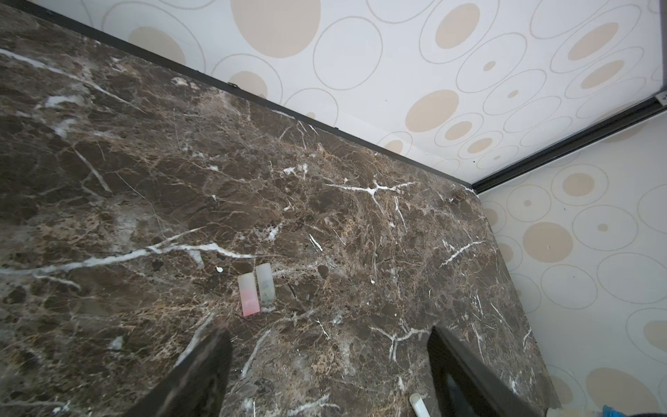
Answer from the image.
**Question:** which is nearer, the spot at pixel <211, 42> or the spot at pixel <75, 221>
**Answer:** spot at pixel <75, 221>

**Question:** Depth reading at the spot at pixel <242, 279> (centimetres)? Round it. Digits only.
**Answer:** 23

**Question:** Depth estimate for the spot at pixel <157, 17>, please. (in centimetres) Round it. Digits only.
**Answer:** 26

**Question:** What's the distance from my viewpoint to the spot at pixel <116, 337> (centimetres)? Round it. Digits only.
**Answer:** 17

**Question:** What's the distance to the spot at pixel <494, 80> from the camera position (centimetres)? Round it. Digits only.
**Answer:** 42

**Question:** Where along the depth axis is the spot at pixel <517, 315>, counting from the camera (centimetres)? Round it. Digits only.
**Answer:** 58

**Question:** Say how far the spot at pixel <517, 315> is from the spot at pixel <157, 17>. (in centimetres) Round it. Digits only.
**Answer:** 85

